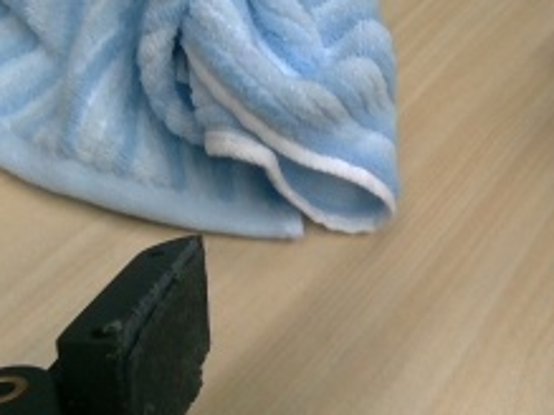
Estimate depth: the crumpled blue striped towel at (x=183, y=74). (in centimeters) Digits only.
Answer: 18.7
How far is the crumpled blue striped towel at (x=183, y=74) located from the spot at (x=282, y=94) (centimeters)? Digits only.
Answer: 4.1
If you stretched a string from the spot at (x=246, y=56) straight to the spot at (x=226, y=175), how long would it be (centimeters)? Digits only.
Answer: 4.8
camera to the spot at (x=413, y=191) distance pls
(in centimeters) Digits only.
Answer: 22.6
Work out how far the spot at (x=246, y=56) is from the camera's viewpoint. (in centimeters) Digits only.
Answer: 16.4
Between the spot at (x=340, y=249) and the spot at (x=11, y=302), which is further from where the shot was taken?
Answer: spot at (x=340, y=249)
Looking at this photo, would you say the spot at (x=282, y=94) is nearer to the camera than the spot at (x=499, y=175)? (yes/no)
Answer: Yes
